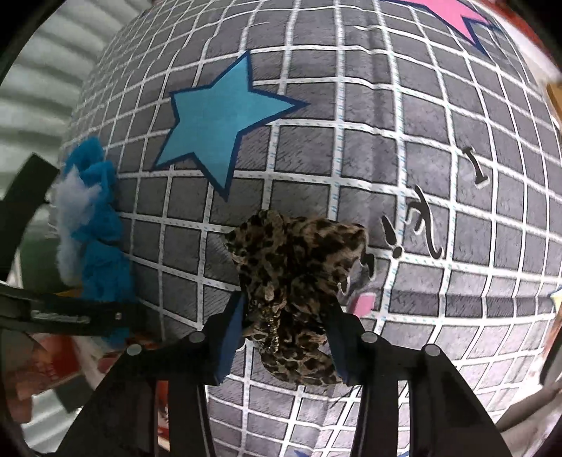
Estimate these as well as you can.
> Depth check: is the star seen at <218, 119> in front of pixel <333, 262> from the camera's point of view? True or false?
False
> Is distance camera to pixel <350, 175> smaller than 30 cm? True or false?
True
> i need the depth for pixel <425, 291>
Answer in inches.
Approximately 4.7 in
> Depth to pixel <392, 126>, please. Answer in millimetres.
Approximately 122 mm
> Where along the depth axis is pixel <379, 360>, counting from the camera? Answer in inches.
Approximately 2.4 in
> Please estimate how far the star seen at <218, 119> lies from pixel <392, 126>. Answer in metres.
Approximately 0.137 m
